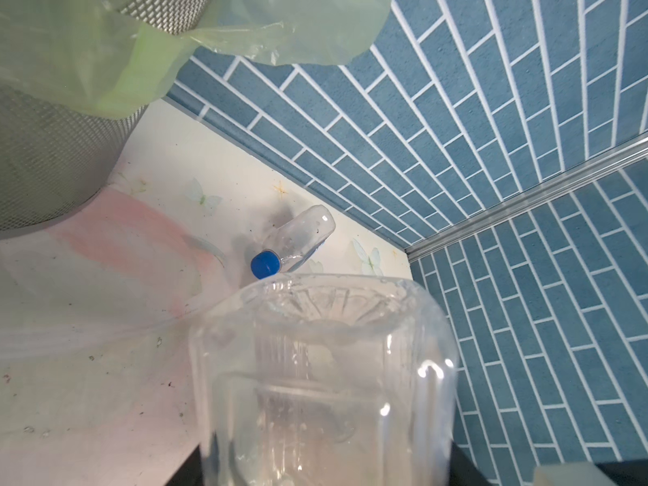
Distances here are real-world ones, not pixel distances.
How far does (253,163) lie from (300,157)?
101 millimetres

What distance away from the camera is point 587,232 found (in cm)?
58.3

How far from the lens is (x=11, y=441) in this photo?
16.0 centimetres

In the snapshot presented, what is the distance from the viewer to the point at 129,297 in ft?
0.789

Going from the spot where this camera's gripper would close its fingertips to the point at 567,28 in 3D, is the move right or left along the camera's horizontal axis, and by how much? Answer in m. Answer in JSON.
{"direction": "right", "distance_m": 0.318}

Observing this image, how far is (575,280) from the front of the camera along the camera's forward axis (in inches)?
22.47

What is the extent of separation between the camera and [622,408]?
467 millimetres

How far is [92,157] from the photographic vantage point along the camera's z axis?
188 mm

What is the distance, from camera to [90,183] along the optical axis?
0.219 meters

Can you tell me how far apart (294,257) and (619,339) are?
62.9cm

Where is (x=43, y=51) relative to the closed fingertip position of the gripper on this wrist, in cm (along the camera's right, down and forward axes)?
(-9.0, -11.6, 0.4)

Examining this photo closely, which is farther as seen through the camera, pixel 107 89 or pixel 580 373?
pixel 580 373

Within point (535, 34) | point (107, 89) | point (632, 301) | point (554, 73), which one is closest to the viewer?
point (107, 89)

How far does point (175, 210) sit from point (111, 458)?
0.218 metres

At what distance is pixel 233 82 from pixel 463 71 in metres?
0.326

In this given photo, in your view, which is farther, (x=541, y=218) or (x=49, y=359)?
(x=541, y=218)

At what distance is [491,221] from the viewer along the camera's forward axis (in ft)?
2.336

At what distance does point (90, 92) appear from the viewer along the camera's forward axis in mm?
114

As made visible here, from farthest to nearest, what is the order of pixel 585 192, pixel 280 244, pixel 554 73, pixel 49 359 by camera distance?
pixel 585 192 > pixel 554 73 > pixel 280 244 > pixel 49 359

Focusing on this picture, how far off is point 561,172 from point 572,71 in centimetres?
26.7

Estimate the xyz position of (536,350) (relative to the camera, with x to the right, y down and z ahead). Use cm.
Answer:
(46.2, 22.0, 57.5)

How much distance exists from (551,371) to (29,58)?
790 mm

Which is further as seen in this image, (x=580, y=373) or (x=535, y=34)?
(x=580, y=373)

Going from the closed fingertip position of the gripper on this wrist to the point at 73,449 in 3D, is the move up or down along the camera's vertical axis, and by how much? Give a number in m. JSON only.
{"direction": "down", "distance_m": 0.074}

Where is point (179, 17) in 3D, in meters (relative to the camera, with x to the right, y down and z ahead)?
(-0.057, -0.083, 0.115)

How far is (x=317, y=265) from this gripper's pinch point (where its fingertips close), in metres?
0.369

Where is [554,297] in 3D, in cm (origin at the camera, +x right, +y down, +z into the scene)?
(50.0, 11.3, 58.4)
